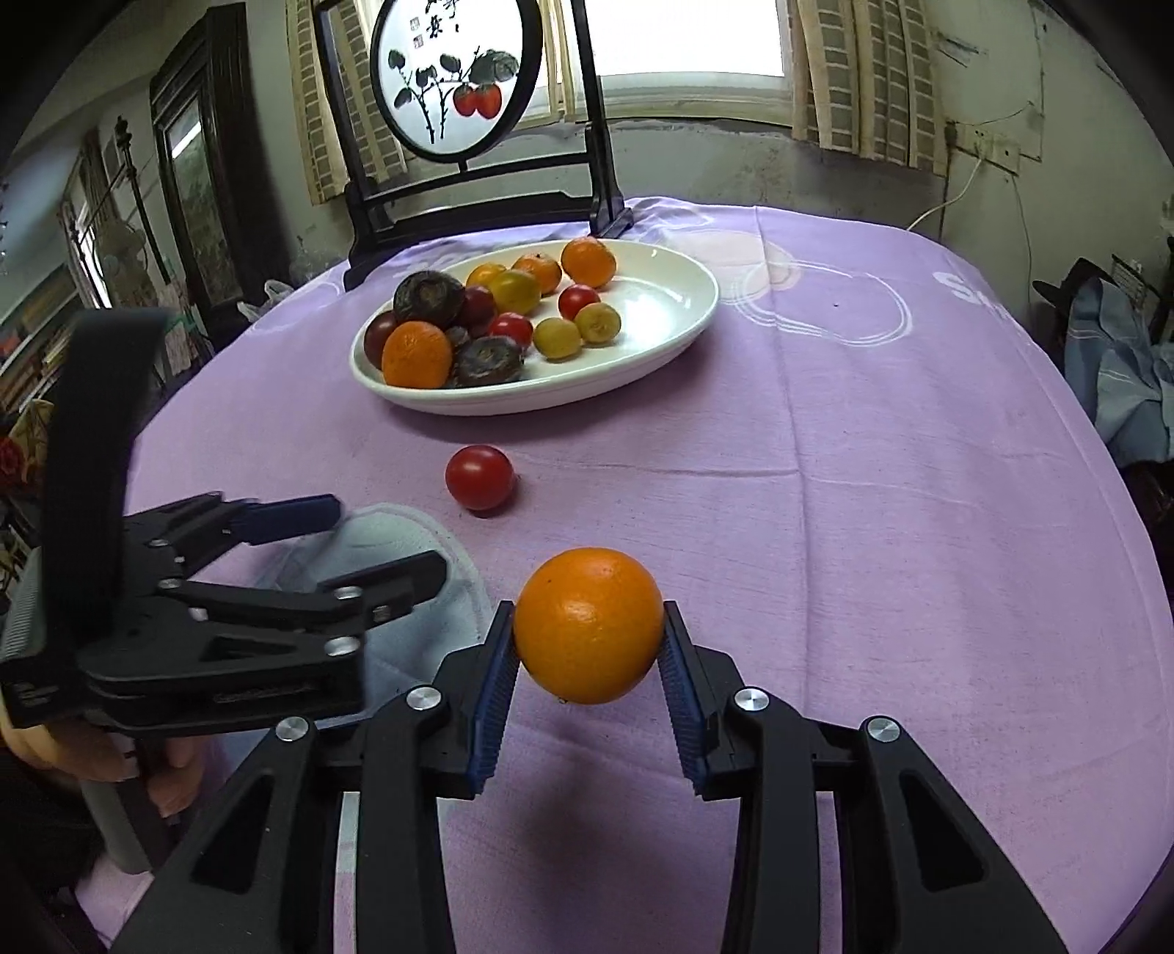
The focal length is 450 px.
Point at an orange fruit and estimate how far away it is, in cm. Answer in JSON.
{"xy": [588, 614], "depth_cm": 9.8}
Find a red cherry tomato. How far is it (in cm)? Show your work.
Pixel: (478, 475)
Endpoints: (456, 453), (504, 501)
Size in pixels = sqrt((504 - 456)^2 + (501 - 453)^2) = 68 px
Real size ≈ 3.0 cm
Distance = focal length * real size / size in pixels = 450 * 3.0 / 68 = 19.9 cm
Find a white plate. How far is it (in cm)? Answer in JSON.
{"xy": [662, 293], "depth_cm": 31.0}
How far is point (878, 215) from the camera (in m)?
0.729
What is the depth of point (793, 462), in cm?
19.5
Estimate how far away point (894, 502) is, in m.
0.169
